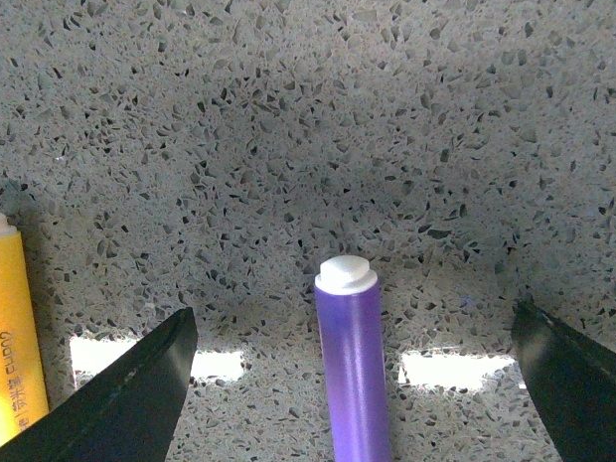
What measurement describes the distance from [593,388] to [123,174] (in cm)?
11.4

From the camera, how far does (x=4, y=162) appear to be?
0.102 metres

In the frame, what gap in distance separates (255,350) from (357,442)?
1.41 inches

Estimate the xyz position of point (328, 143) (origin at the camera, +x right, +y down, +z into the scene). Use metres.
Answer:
(0.005, -0.021, 0.096)

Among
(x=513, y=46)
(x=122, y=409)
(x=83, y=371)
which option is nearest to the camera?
(x=122, y=409)

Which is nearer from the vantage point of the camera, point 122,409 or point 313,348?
point 122,409

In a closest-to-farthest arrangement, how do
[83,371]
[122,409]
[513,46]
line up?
[122,409] < [513,46] < [83,371]

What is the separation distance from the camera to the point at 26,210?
104mm

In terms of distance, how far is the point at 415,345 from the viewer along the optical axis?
0.348 ft

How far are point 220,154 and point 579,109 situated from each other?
0.085m

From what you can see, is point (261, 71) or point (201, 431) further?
point (201, 431)

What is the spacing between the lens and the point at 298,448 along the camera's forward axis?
115 mm

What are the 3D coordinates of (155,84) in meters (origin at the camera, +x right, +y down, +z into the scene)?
(-0.037, -0.035, 0.096)

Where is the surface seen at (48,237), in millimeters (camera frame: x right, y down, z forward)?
(-69, 2, 105)

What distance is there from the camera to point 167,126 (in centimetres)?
9.8

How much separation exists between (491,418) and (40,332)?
12.9cm

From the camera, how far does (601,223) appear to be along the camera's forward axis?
0.095 meters

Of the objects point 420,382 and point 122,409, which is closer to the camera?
point 122,409

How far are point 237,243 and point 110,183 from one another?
0.118ft

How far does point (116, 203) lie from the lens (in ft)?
0.336

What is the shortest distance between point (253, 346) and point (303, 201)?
43mm

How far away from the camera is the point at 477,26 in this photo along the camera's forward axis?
0.089m

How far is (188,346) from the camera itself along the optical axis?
96 mm
